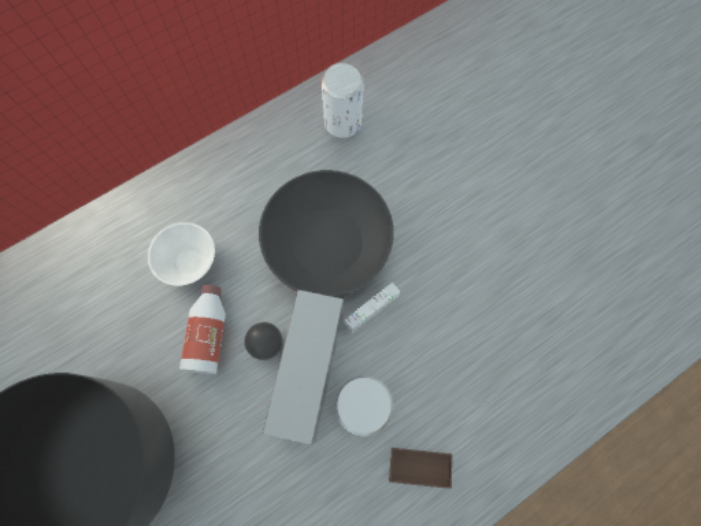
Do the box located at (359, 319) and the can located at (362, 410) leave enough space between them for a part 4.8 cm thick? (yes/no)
Yes

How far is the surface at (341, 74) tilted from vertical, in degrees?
90

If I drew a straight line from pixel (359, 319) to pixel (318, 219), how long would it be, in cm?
19.0

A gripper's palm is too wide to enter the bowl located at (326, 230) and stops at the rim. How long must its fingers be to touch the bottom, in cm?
5.0

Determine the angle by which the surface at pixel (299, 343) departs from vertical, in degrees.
90

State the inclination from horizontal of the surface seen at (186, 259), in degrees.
1

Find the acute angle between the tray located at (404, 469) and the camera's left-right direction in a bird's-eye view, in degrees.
6

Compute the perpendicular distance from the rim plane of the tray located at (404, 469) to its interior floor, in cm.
0.9

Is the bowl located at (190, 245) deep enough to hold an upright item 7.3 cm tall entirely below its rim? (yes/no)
No

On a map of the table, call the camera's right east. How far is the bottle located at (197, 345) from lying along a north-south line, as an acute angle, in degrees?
3

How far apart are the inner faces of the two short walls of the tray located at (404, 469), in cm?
8.3

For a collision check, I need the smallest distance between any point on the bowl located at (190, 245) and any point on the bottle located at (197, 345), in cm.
1.1

